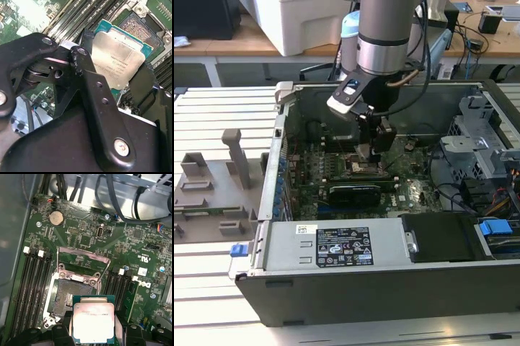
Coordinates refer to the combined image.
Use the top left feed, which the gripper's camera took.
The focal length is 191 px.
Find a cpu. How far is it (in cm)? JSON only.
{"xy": [118, 64], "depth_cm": 14.9}
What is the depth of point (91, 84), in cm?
8.6
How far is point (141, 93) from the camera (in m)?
0.137
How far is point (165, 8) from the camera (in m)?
0.197
